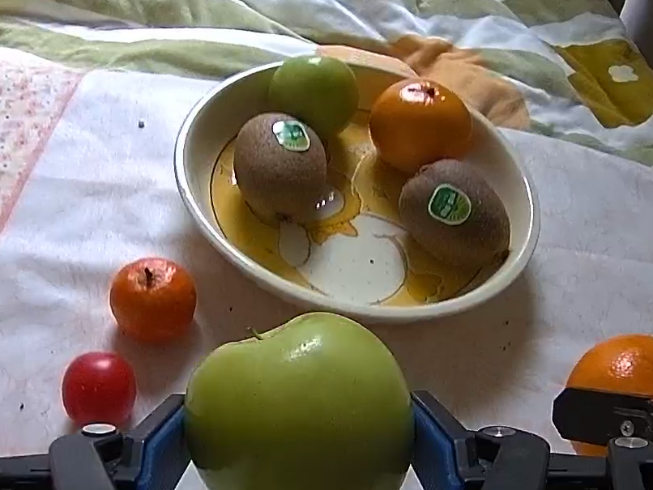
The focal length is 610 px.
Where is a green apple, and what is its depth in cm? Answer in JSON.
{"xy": [298, 418], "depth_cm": 11.6}
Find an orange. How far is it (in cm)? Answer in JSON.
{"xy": [420, 122], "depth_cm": 33.1}
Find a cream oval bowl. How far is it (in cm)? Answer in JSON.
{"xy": [235, 100], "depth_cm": 35.5}
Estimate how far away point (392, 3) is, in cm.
82.1
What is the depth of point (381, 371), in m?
0.125
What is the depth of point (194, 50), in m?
0.722
